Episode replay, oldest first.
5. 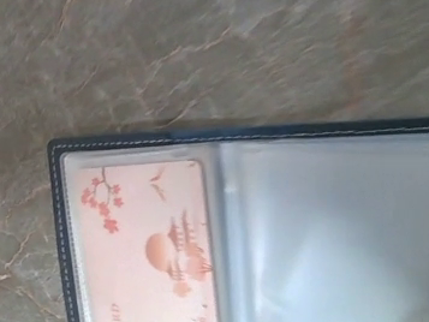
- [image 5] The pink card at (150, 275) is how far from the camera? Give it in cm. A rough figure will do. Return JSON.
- {"value_cm": 15}
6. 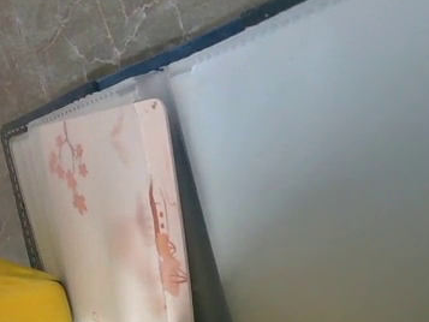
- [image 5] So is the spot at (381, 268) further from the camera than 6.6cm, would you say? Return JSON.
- {"value": true}
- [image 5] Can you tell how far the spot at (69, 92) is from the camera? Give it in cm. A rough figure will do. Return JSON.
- {"value_cm": 18}
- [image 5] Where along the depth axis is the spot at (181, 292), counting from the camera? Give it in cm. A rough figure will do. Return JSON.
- {"value_cm": 15}
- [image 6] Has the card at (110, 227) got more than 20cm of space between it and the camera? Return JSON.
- {"value": false}
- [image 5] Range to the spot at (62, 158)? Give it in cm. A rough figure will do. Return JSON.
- {"value_cm": 17}
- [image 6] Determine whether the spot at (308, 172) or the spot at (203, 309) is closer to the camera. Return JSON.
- {"value": "spot at (308, 172)"}
